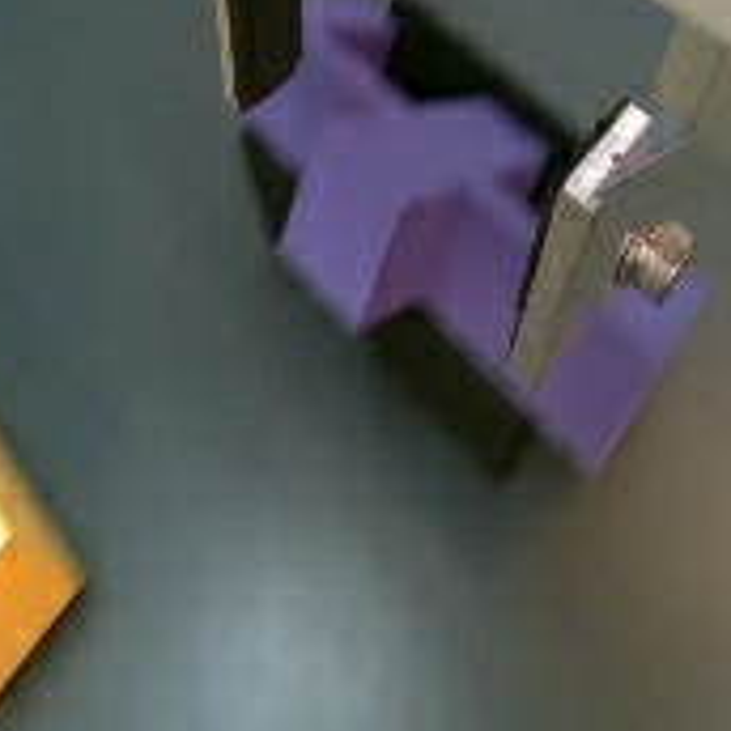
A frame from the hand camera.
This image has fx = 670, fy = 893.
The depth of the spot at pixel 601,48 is 0.292 metres.
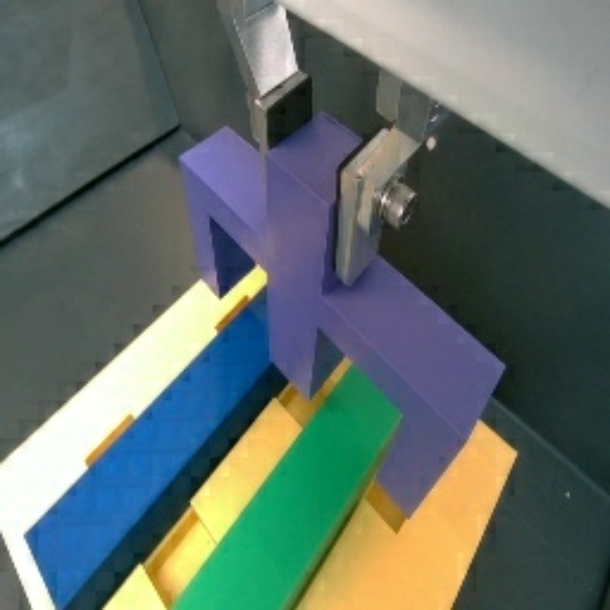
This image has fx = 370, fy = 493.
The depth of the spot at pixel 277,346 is 0.193 metres.
